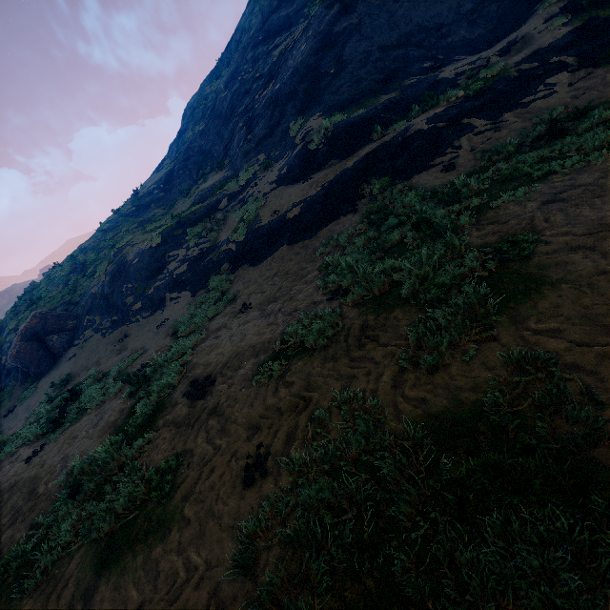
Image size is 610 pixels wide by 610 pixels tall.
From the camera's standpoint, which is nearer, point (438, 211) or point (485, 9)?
point (438, 211)

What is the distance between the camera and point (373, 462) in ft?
8.88

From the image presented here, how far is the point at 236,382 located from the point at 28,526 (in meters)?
4.05

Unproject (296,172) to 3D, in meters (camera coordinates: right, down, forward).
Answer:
(-0.36, -5.91, 13.65)

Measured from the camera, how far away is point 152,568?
3031mm

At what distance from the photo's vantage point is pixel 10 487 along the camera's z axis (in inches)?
268

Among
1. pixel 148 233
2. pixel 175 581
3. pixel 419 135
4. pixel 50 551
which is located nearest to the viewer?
pixel 175 581

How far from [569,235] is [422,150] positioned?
23.3ft

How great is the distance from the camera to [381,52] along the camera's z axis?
14766 millimetres

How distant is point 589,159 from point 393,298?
408 cm

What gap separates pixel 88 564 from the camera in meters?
3.51

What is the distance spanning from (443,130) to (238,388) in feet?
32.7

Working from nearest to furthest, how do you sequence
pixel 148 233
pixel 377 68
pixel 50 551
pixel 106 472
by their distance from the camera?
1. pixel 50 551
2. pixel 106 472
3. pixel 377 68
4. pixel 148 233

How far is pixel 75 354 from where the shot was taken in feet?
51.0

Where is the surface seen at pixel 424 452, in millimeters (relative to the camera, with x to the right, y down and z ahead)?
(940, 1157, 2396)

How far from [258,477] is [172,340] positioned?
26.1 ft

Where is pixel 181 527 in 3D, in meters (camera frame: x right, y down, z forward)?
(-1.32, 2.38, 3.27)

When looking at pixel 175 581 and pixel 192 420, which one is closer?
pixel 175 581

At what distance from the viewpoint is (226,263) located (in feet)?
42.1

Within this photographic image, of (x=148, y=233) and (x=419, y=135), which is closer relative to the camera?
(x=419, y=135)

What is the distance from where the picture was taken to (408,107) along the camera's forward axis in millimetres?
12328

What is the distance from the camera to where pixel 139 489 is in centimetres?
389

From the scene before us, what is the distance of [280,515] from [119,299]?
1684 centimetres
